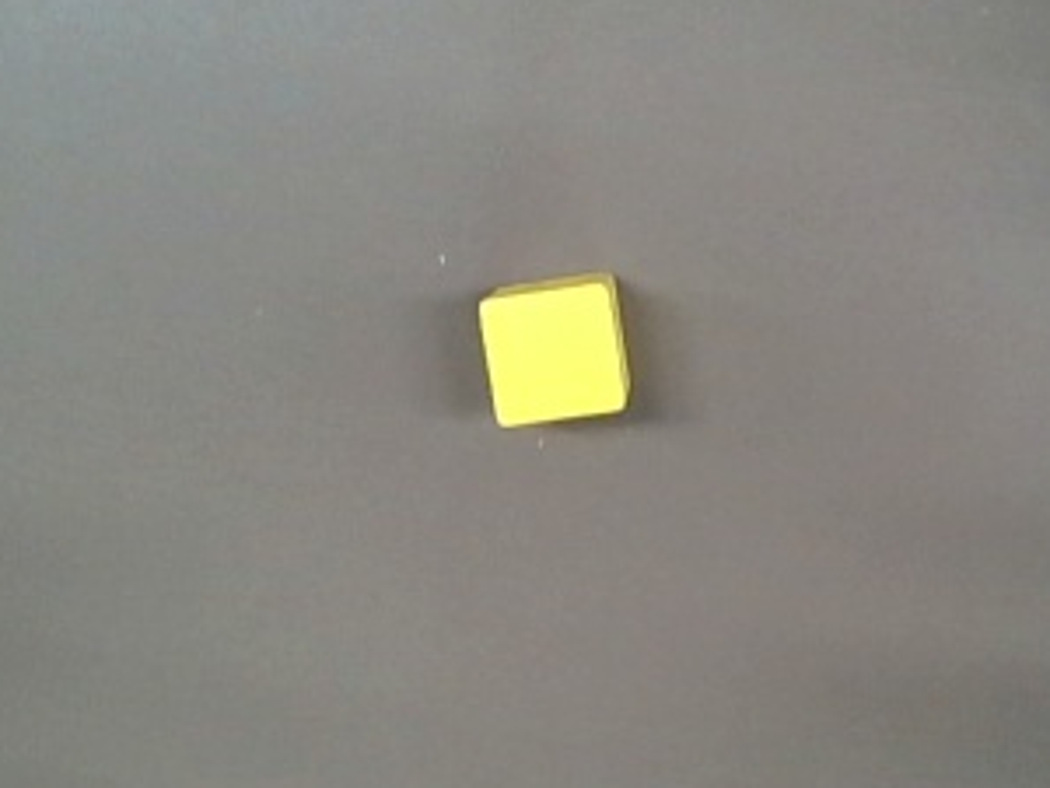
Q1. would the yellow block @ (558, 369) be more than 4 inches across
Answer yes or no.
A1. no

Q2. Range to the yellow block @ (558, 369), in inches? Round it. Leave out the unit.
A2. 20

